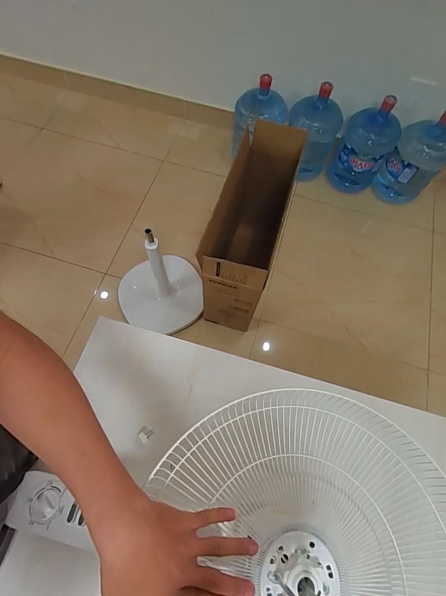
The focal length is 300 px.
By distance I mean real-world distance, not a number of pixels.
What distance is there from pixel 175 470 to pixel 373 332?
50.29 inches

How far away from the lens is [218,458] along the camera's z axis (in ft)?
1.327

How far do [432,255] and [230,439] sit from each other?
164.0 cm

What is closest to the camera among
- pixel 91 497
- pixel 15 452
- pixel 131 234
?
pixel 91 497

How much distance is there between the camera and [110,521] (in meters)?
0.291

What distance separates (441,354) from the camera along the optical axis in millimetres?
1359

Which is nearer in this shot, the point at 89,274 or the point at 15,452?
the point at 15,452

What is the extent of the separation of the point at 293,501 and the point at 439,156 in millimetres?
1565

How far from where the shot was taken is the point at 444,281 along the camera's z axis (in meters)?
1.526

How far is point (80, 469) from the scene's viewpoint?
0.303 meters

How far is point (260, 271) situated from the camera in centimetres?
89.2

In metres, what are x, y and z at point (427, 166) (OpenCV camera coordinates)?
(0.926, -0.594, 1.374)

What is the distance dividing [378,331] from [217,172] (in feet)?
3.907

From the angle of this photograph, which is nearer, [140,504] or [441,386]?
[140,504]

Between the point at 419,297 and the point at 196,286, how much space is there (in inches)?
43.61

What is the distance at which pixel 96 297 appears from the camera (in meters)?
1.432

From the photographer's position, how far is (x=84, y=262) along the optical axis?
1489 mm

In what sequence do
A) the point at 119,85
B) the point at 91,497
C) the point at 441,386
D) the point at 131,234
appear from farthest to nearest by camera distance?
1. the point at 119,85
2. the point at 131,234
3. the point at 441,386
4. the point at 91,497

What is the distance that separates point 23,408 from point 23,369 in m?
0.039

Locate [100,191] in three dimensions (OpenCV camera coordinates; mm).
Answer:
(-659, -571, 1630)

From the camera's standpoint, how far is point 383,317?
144.0 cm

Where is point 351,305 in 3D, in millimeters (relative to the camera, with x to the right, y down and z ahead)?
(619, 36, 1457)

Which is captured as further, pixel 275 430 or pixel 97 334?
pixel 97 334
